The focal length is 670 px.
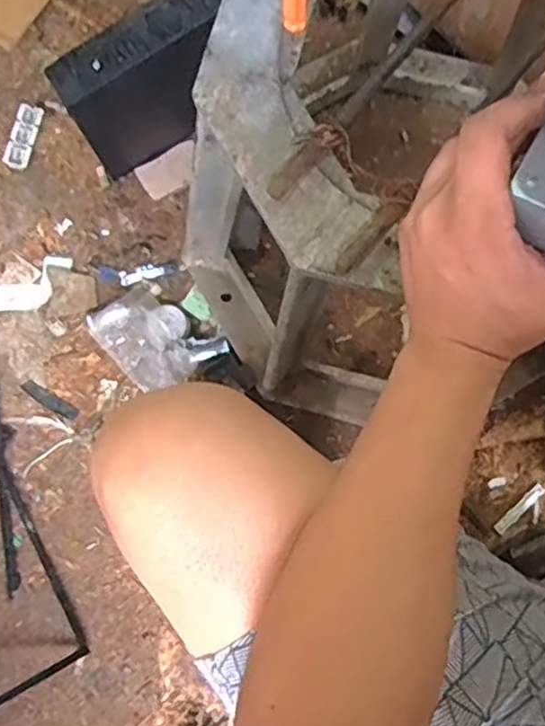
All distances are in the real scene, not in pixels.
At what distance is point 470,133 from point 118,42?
1.594 feet

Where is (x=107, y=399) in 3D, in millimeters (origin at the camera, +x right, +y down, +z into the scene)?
(-207, 46, 849)

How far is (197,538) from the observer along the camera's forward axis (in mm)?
326

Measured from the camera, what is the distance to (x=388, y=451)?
1.046 ft

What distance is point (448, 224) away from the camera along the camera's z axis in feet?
1.00

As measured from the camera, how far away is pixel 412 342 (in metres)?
0.35

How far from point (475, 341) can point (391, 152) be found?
64.5cm

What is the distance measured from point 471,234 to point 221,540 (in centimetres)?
18.6

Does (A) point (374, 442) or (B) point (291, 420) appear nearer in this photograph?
(A) point (374, 442)

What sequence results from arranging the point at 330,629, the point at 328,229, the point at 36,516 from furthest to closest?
the point at 36,516, the point at 328,229, the point at 330,629

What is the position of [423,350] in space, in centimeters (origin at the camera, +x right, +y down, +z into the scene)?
(7.6, -0.6, 34.0)

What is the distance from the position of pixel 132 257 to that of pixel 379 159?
0.35 meters

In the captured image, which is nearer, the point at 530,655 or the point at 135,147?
the point at 530,655

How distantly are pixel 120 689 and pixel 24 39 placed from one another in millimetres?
870

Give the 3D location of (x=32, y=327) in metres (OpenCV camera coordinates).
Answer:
(-0.305, -0.045, 0.865)

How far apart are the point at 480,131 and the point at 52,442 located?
67.9cm

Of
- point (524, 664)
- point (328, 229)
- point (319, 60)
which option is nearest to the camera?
point (524, 664)

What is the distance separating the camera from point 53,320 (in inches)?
34.17

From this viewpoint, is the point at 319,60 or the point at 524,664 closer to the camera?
the point at 524,664

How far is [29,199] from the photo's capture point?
91.4 cm

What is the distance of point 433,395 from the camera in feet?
1.07

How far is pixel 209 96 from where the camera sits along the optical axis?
0.54 metres

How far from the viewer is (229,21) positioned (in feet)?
1.81
